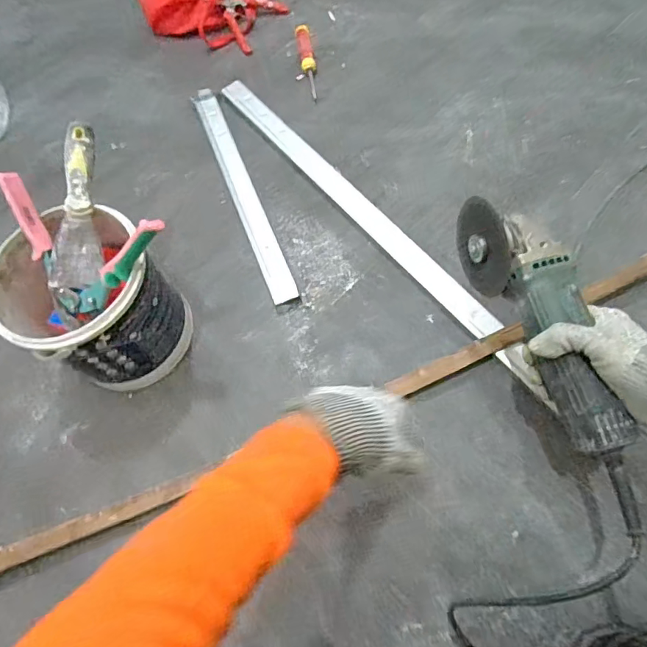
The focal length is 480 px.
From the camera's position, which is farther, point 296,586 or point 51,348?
point 296,586

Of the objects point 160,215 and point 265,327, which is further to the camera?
point 160,215

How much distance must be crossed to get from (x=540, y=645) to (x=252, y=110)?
870 mm

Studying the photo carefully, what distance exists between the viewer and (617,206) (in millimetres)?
753

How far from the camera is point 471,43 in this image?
0.955 metres

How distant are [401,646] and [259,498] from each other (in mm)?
403

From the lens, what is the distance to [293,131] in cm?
82.0

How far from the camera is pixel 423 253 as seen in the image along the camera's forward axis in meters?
0.716

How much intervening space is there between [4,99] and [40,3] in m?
0.323

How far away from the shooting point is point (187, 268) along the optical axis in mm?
739

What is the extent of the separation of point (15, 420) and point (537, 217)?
0.822 metres

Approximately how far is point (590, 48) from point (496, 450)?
0.760 meters

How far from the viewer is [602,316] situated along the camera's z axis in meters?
0.457

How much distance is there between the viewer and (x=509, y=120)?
32.42 inches

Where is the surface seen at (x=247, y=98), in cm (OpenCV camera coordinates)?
(-13.5, -40.0, 85.5)

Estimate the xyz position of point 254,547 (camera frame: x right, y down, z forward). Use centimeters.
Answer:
(-3.6, 11.7, 25.2)

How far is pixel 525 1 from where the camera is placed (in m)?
1.012

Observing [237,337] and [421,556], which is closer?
[421,556]

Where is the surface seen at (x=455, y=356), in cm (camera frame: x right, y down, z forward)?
(17.4, 4.4, 63.6)

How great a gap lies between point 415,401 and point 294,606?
0.286 metres

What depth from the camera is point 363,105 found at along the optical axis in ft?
2.874

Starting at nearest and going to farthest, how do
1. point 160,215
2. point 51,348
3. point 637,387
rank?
point 637,387, point 51,348, point 160,215

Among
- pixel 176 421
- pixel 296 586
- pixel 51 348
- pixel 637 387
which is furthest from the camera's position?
pixel 176 421
